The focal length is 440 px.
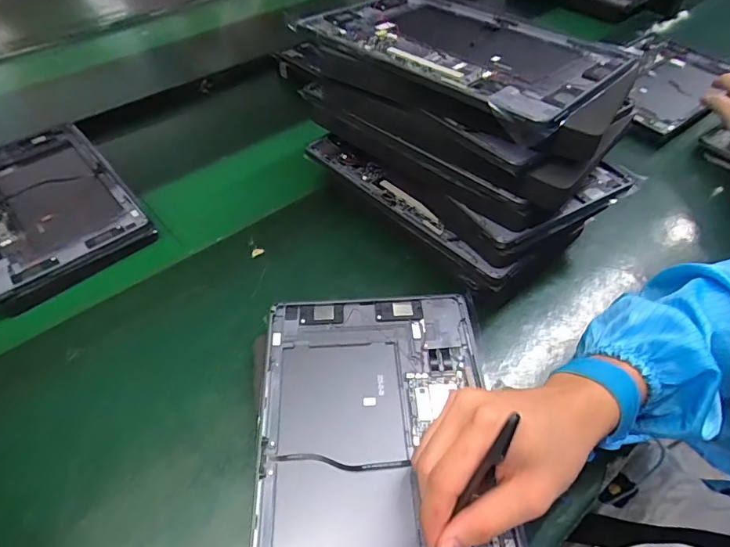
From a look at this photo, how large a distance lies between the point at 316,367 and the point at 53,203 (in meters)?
0.370

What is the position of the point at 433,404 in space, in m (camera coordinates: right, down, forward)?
(0.052, 0.100, 0.329)

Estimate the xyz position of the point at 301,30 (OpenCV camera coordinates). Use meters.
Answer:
(-0.062, -0.234, 0.427)

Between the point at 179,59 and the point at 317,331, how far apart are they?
4.502 ft

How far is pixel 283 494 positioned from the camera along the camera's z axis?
29.2 centimetres

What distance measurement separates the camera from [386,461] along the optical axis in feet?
1.002

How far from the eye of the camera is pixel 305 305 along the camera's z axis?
38.7 centimetres

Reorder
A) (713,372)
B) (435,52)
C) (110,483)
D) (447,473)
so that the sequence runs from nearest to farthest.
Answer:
1. (447,473)
2. (713,372)
3. (110,483)
4. (435,52)

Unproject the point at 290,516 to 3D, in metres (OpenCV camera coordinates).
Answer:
(-0.050, 0.161, 0.284)

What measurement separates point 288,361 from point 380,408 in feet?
0.274

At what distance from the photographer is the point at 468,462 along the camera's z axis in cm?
23.3

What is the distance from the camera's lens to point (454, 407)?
0.262 meters

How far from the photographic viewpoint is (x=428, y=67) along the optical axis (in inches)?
14.63

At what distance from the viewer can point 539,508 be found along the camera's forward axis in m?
0.236

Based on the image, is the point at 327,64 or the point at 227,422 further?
the point at 327,64

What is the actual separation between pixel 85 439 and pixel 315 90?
1.257 feet

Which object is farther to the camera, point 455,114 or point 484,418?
point 455,114

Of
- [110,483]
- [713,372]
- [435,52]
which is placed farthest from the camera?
[435,52]

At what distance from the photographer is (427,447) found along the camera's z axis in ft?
0.850

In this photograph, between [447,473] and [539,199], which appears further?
[539,199]

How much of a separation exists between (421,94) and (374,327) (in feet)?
0.657

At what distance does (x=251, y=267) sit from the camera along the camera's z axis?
45.5 centimetres

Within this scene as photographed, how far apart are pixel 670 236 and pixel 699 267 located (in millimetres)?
227
